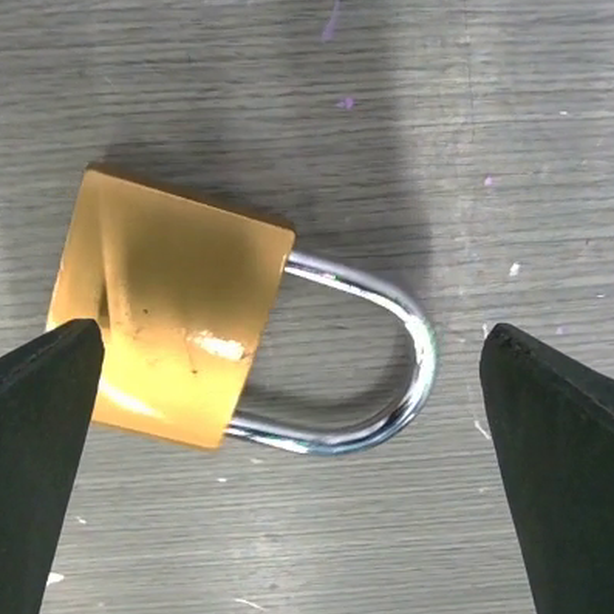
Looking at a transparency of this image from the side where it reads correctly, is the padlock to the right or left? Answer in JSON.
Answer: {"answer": "left"}
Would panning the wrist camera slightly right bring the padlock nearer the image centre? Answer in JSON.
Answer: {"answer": "no"}
